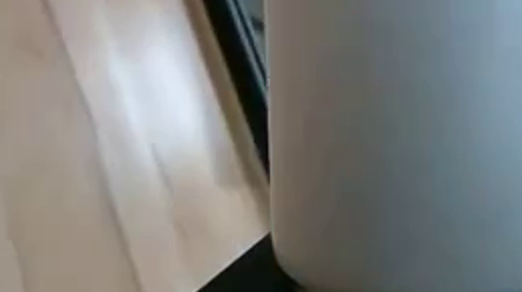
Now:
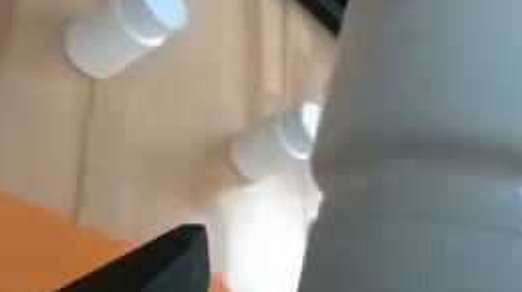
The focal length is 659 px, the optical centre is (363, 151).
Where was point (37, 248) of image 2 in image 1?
out of view
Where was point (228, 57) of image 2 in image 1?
out of view
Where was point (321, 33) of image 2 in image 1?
out of view
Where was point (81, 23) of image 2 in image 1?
out of view
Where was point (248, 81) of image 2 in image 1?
out of view
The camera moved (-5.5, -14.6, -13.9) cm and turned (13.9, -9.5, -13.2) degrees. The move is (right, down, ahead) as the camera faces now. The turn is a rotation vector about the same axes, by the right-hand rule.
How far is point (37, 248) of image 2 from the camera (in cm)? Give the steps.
Same point in image 1: out of view, so can't triangulate
Depth by eye ≈ 31.9 cm
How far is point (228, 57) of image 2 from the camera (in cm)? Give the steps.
Same point in image 1: out of view, so can't triangulate
Depth by eye ≈ 55.2 cm
